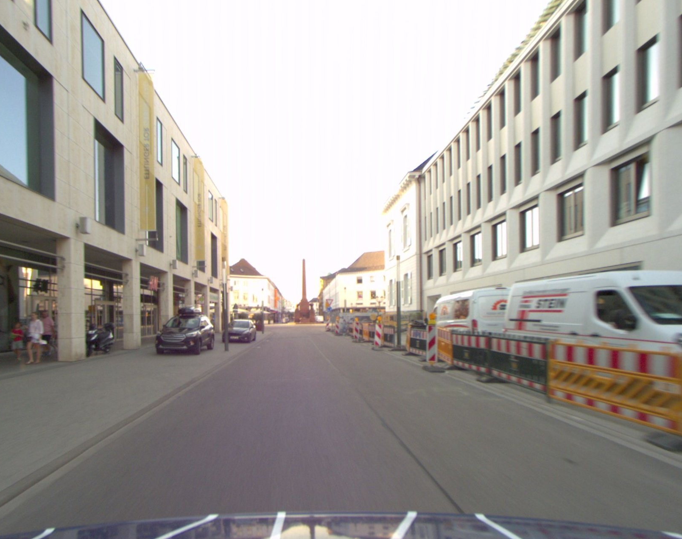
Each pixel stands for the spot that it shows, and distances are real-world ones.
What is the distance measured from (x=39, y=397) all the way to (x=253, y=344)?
16.3 metres

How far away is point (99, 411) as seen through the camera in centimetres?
615

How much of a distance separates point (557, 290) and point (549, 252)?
27.1 feet

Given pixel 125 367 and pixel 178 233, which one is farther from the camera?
pixel 178 233

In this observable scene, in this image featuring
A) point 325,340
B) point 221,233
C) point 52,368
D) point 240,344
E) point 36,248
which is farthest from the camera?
point 221,233

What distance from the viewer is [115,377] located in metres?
9.54

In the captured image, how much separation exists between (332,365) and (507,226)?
12.8 meters

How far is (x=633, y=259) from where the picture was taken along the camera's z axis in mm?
13292

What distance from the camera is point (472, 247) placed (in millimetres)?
24897

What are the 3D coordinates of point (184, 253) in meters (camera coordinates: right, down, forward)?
(-11.14, -1.12, 26.10)

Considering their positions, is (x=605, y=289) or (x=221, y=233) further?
(x=221, y=233)

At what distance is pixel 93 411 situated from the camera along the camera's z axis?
607 centimetres

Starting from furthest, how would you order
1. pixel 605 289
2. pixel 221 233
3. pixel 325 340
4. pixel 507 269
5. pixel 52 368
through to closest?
pixel 221 233 > pixel 325 340 > pixel 507 269 > pixel 52 368 > pixel 605 289

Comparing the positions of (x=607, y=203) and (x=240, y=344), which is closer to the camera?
(x=607, y=203)

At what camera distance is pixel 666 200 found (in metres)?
12.4

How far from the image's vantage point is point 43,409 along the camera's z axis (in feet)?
19.8

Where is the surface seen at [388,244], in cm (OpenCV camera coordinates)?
(452, -241, 4292)

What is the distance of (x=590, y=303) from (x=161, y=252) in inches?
778

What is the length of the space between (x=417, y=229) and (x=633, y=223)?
1996 cm

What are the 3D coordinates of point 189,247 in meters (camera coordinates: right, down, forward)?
(-10.90, -1.59, 26.41)

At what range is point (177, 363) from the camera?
12986 mm

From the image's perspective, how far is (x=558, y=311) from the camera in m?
9.54

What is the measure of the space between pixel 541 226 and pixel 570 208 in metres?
1.23
